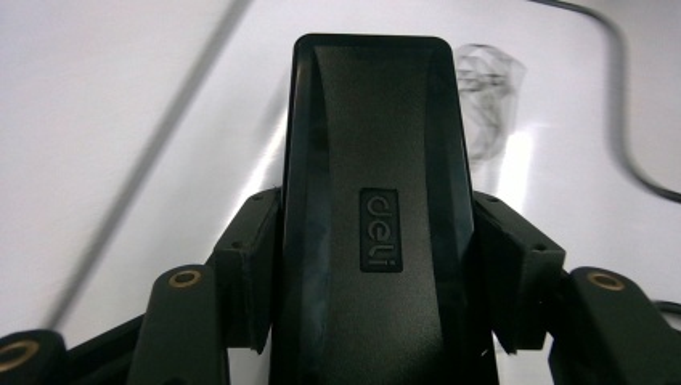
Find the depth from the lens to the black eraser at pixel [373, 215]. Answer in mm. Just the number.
79
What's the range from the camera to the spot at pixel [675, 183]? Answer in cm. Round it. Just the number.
13
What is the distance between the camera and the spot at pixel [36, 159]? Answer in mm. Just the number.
129
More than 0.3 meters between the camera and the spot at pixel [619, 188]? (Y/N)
N
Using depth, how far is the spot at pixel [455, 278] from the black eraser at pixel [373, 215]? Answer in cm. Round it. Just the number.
2
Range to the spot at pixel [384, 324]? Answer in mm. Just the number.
70
